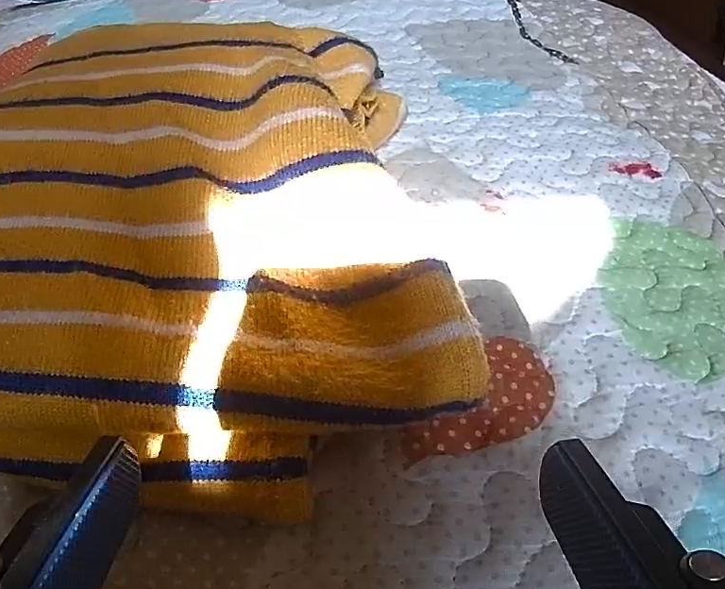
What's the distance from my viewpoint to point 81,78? 0.212 meters.
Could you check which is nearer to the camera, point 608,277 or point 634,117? Point 608,277.
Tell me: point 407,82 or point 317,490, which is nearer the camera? Point 317,490.
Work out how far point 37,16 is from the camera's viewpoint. 0.501 meters.
